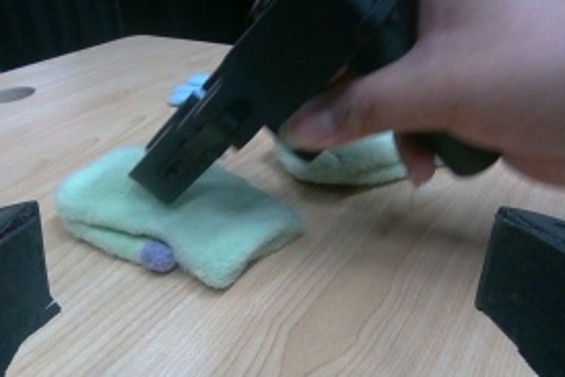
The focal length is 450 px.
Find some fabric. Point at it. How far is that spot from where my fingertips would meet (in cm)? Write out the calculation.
Where the fingertips would meet: at (258, 236), depth ≈ 11.4 cm
Fabric: at (209, 231), depth ≈ 19.6 cm
Forward = object depth − fingertip depth = 19.6 − 11.4 = 8.2 cm
Right of the fingertips ≈ -1.5 cm
Down from the fingertips ≈ 0.4 cm
Straight-line distance = √(forward² + right² + down²) = √(8.2² + (-1.5)² + 0.4²) = 8.3 cm
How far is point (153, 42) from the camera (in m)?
0.599
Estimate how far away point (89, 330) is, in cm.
17.5
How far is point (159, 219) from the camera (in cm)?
20.5
